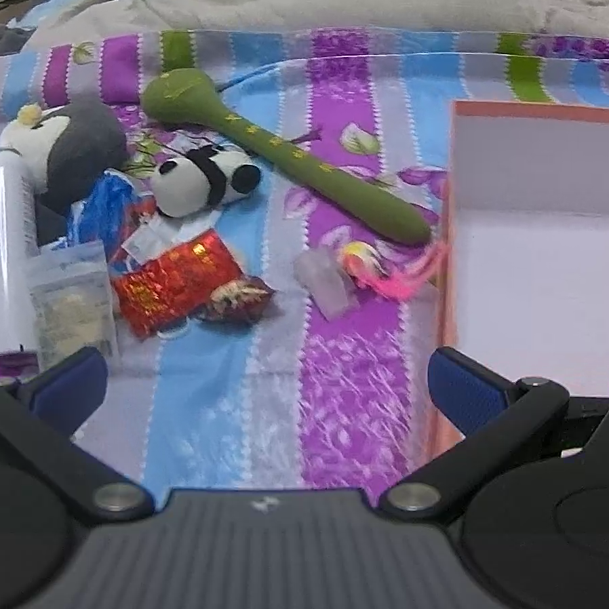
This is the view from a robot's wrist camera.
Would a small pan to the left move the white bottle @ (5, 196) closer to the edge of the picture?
no

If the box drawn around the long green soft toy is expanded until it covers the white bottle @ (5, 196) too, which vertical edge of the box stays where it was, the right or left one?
right

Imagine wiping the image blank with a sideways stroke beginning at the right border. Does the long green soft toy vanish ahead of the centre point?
no

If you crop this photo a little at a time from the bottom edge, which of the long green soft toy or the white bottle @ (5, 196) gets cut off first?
the white bottle

